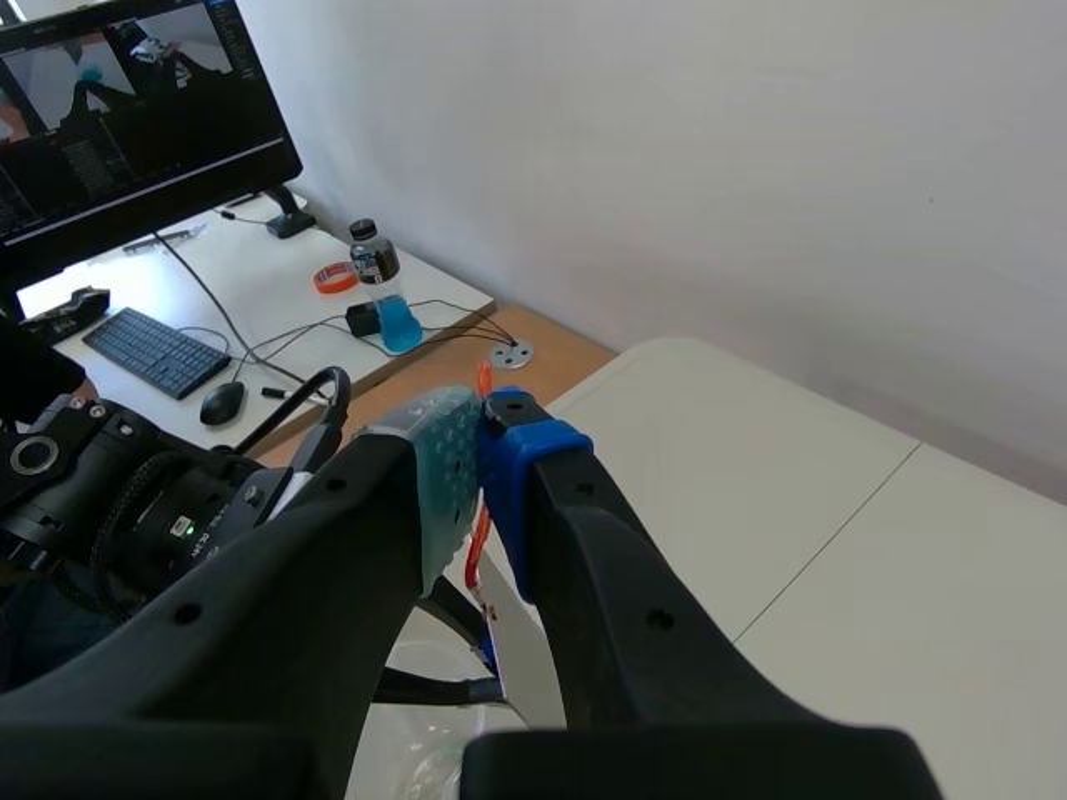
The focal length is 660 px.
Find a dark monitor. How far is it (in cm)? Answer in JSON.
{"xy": [142, 120], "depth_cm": 116.3}
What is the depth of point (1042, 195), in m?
0.480
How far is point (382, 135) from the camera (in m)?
1.210
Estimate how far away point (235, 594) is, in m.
0.067
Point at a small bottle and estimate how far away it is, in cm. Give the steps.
Location: (375, 262)
Opposite edges: (362, 221), (405, 351)
Size in the image = √((405 - 362)² + (351 - 221)²) = 137 px
Actual size ≈ 22.7 cm
Distance = focal length · actual size / size in the image = 660 · 22.7 / 137 = 109.4 cm
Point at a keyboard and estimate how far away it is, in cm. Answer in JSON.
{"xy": [164, 357], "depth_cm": 119.5}
